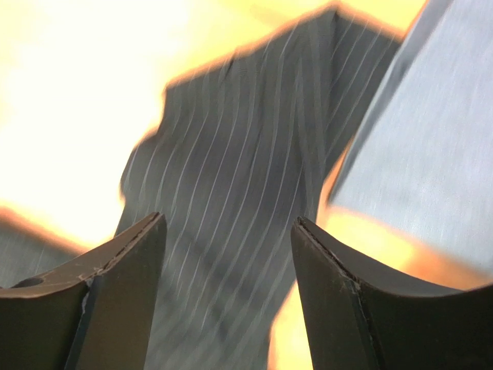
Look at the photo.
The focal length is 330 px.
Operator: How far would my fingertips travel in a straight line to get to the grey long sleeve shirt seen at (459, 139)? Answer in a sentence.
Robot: I estimate 18 centimetres.
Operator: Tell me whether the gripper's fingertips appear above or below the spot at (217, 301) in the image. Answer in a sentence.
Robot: The gripper's fingertips appear above the spot at (217, 301) in the image.
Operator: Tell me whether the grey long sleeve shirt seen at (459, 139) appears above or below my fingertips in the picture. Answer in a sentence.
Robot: The grey long sleeve shirt seen at (459, 139) appears above the fingertips in the picture.
